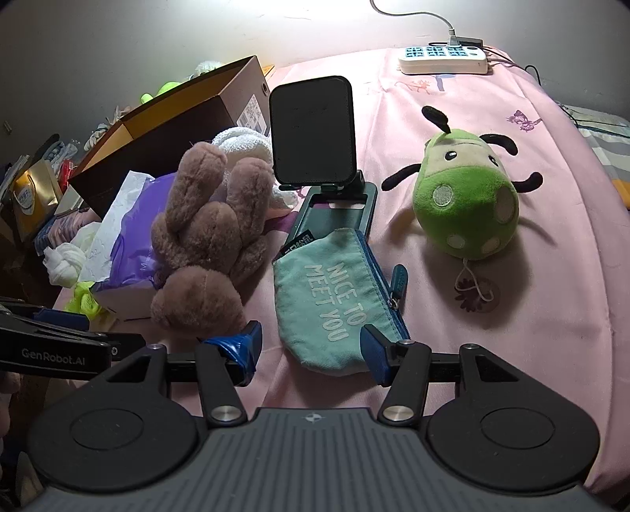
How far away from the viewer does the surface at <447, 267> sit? 20.7 cm
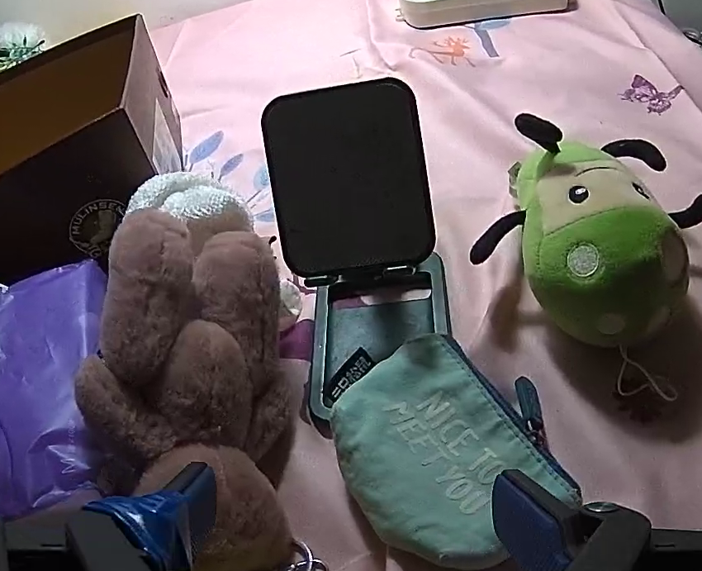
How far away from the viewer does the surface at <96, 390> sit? 22.9 cm
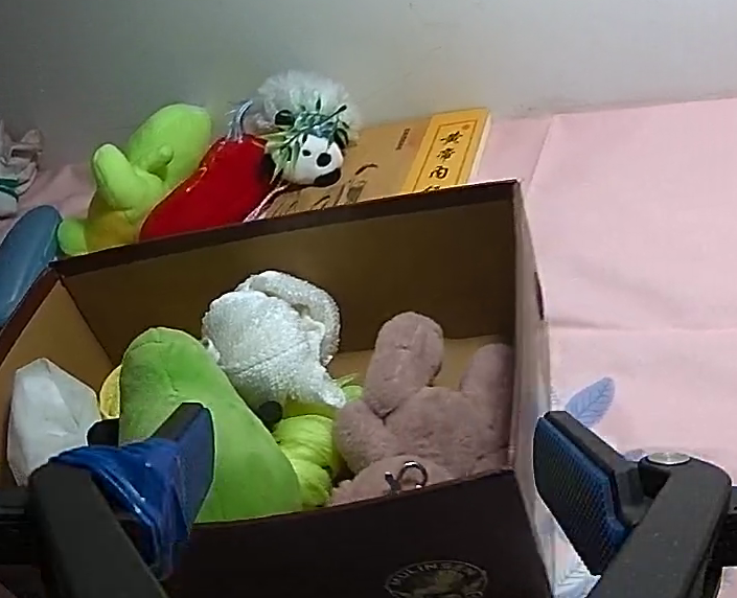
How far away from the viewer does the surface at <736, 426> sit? 38.4 cm
